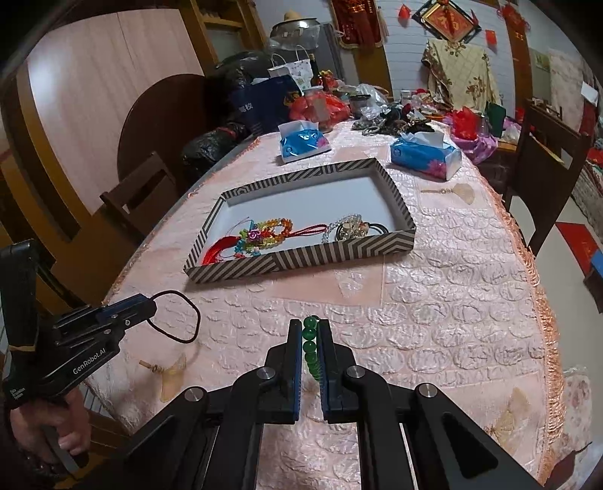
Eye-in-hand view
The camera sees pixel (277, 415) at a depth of six centimetres.
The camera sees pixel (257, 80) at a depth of one hundred three centimetres.
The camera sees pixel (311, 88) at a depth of sixty centimetres.
